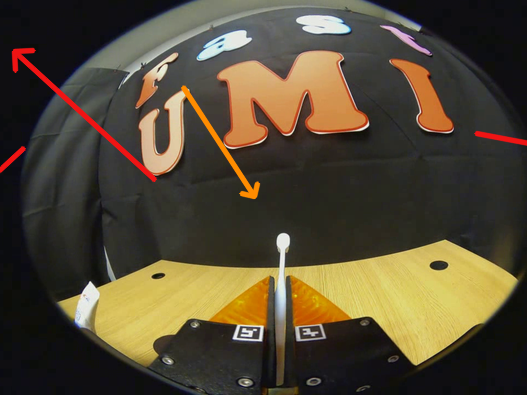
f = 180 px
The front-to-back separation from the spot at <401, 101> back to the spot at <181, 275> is 0.203 m.
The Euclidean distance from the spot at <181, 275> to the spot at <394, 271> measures 0.619 m.
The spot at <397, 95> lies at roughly 0.269 m from the camera.
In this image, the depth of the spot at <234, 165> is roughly 0.439 m.
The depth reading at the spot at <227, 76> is 0.382 m.
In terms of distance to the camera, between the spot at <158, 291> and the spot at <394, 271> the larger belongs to the spot at <158, 291>.
